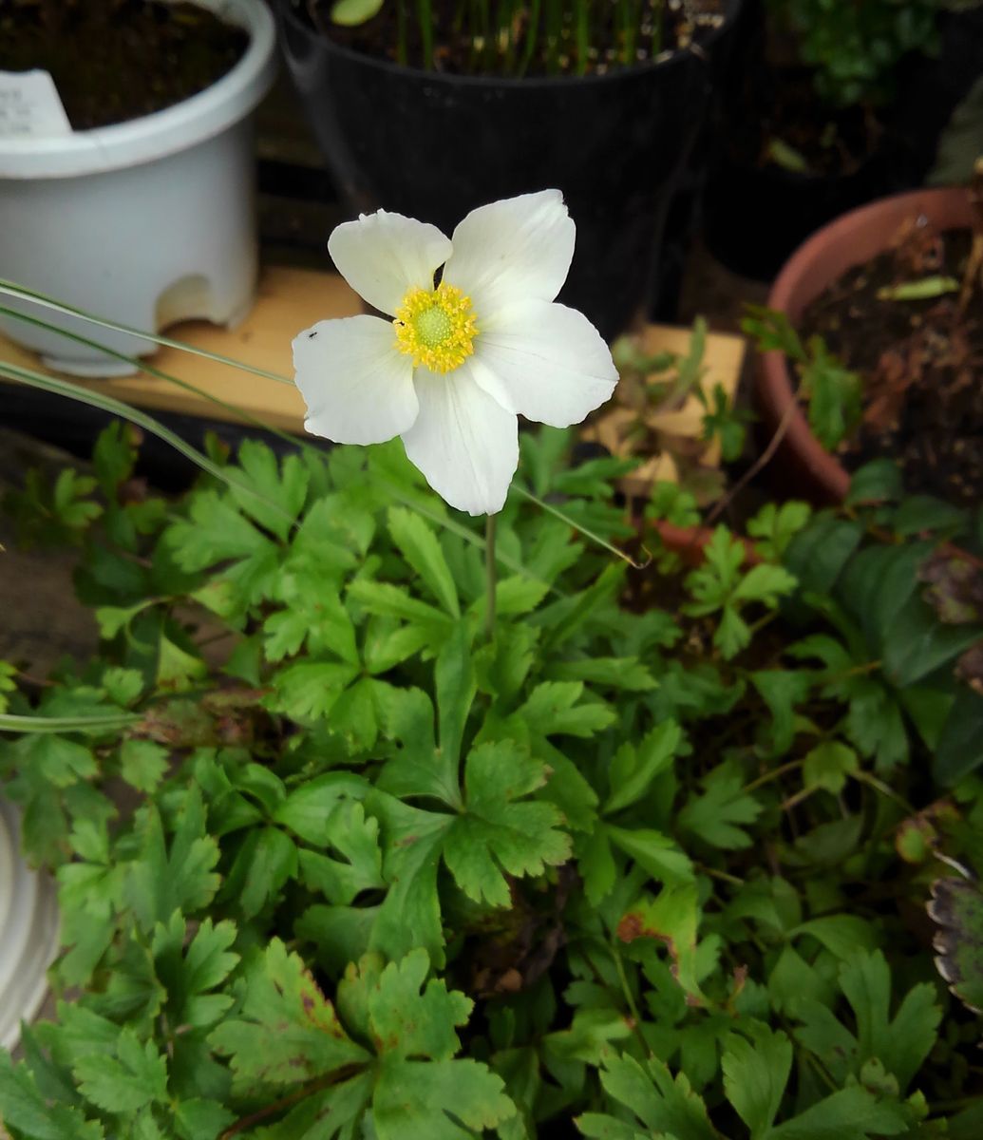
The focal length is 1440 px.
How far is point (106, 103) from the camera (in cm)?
47.4
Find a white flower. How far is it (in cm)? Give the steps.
Location: (455, 343)
Edges: (325, 437), (572, 255)
Apparent size = sqrt((572 - 325)^2 + (437 - 255)^2) = 307 px
True size ≈ 6.7 cm
Depth = focal length * true size / apparent size = 1440 * 6.7 / 307 = 31.4 cm
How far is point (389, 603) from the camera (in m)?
0.37
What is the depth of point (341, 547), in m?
0.39
